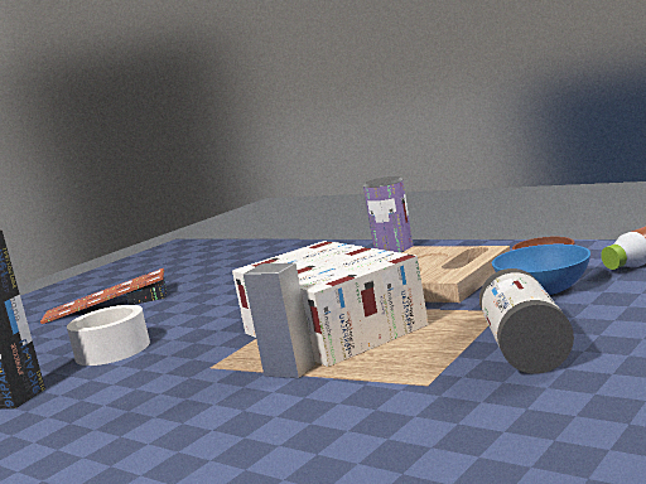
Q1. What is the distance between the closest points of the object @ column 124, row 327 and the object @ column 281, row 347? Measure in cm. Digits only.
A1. 24

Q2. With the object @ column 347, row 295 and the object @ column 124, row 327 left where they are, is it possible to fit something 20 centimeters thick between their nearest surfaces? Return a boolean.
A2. False

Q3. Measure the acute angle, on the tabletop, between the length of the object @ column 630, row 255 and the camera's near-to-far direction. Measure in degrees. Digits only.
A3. 64

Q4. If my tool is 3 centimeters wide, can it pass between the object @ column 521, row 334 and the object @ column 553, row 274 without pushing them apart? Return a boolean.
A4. False

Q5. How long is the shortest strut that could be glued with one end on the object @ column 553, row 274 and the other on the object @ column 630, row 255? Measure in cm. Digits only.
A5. 3

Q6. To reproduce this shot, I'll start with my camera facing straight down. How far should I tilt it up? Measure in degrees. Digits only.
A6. 78

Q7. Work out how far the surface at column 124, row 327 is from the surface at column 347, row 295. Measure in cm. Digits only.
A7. 33

